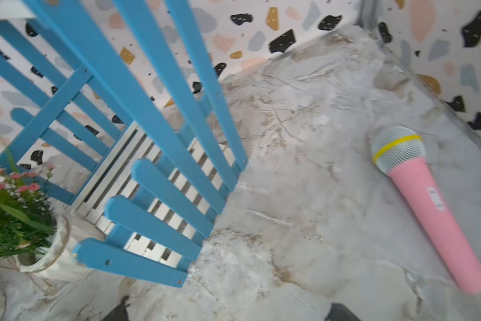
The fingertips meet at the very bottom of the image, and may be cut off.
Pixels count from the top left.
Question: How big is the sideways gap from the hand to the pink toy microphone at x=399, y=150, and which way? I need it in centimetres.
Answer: Approximately 19.0 cm to the right.

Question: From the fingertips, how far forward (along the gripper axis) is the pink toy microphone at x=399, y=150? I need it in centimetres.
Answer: Roughly 18.1 cm.

